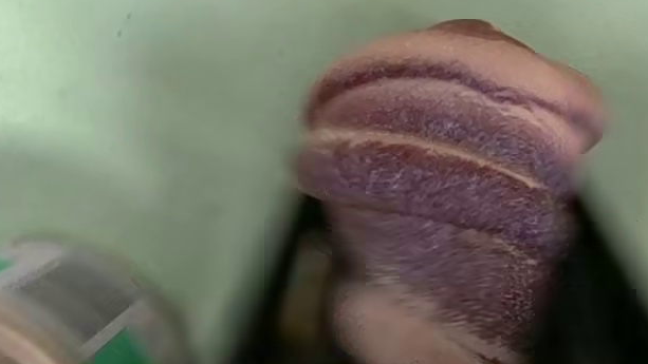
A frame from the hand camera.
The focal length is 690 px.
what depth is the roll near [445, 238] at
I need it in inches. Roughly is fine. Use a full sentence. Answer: The camera is separated from the roll near [445, 238] by 4in.
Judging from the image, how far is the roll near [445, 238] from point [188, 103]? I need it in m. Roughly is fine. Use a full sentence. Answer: distance from the roll near [445, 238] to point [188, 103] is roughly 0.07m
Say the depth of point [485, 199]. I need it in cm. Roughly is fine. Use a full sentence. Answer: The z-distance from the camera to point [485, 199] is 10cm.
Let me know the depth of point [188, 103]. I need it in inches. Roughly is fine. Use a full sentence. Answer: From the viewpoint of this photo, point [188, 103] is 5in away.
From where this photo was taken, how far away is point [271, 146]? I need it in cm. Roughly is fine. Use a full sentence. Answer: The z-distance from the camera to point [271, 146] is 14cm.
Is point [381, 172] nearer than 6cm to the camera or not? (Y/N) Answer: N
